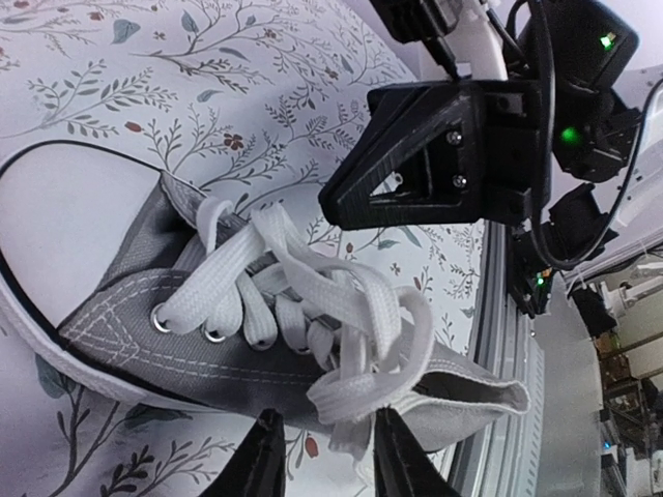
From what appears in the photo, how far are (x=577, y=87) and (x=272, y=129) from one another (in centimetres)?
20.2

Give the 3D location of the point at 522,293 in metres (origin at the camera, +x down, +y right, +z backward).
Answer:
(0.063, 0.243, -0.395)

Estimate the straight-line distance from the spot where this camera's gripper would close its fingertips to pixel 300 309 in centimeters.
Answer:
3.6

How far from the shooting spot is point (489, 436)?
0.799 feet

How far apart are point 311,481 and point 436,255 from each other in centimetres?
21.9

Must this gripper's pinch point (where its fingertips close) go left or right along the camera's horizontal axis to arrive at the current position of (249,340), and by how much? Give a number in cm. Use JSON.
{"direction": "left", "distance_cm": 2.4}

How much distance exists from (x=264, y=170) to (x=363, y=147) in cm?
8.5

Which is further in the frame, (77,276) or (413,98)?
(413,98)

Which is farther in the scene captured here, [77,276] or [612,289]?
[612,289]

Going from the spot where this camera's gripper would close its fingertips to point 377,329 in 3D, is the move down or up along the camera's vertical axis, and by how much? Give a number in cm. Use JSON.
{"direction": "up", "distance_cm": 3.0}

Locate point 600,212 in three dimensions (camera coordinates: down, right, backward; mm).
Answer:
(-37, 326, -337)

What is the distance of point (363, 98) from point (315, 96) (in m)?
0.083

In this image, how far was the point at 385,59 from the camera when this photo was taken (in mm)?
475

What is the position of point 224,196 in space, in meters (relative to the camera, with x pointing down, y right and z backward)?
(-0.025, -0.055, -0.182)

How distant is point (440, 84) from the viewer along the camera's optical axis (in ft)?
0.477

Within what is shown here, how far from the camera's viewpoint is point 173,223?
0.111 metres

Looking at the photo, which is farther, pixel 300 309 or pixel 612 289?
pixel 612 289

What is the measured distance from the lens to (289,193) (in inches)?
8.45

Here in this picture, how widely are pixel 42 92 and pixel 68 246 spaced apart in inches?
4.54

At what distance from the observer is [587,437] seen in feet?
1.422

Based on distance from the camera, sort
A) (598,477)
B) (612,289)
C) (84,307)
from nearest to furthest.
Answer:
1. (84,307)
2. (598,477)
3. (612,289)

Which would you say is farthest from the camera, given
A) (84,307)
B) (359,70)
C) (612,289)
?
(612,289)

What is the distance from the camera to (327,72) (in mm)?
326

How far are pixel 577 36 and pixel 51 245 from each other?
252 mm

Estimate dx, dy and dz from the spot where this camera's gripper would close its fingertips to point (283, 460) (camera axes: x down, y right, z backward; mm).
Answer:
(15, -14, -1)

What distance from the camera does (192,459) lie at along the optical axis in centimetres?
11.4

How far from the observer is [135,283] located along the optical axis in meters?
0.088
